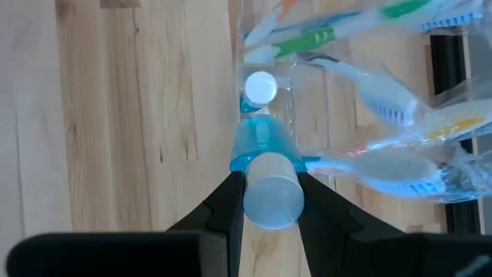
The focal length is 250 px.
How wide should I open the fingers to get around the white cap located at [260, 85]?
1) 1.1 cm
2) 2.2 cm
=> 2) 2.2 cm
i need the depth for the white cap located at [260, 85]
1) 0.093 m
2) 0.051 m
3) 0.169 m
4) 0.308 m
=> 3) 0.169 m
